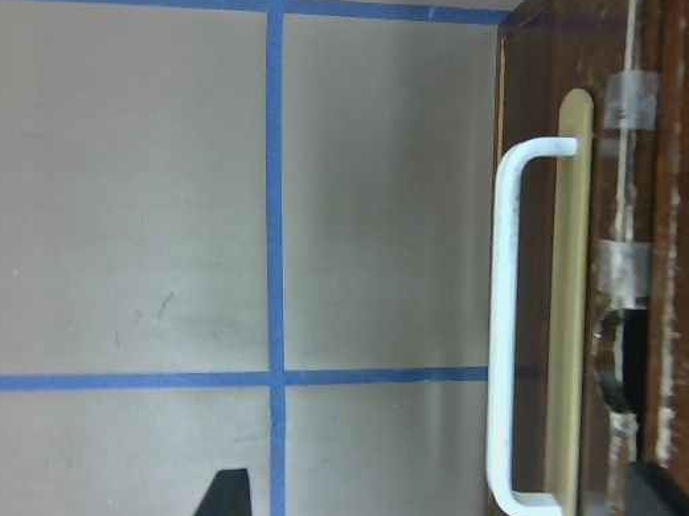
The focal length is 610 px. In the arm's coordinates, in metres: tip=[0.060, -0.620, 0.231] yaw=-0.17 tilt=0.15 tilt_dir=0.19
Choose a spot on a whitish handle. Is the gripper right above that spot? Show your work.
Whitish handle: pixel (501, 338)
Where the gripper would land: (354, 324)
Offset right in the image ≈ 0.050 m
Offset up in the image ≈ 0.017 m (as if seen from straight overhead; perspective puts the point's pixel below the landing spot)
Image right, in the arm's axes = (cos(yaw), sin(yaw)) = (cos(-0.17), sin(-0.17)) = (0.986, -0.169)
Image up, in the arm's axes = (-sin(yaw), cos(yaw)) = (0.169, 0.986)
Move = offset right · image right + offset up · image up = 0.050 · (0.986, -0.169) + 0.017 · (0.169, 0.986) = (0.052, 0.008) m
Target = tip + move = (0.060, -0.620) + (0.052, 0.008) = (0.112, -0.612) m
Length of the move = √(0.052² + 0.008²) = 0.053 m
Lined up (within 0.02 m)? 0.053 ≥ 0.02, so no
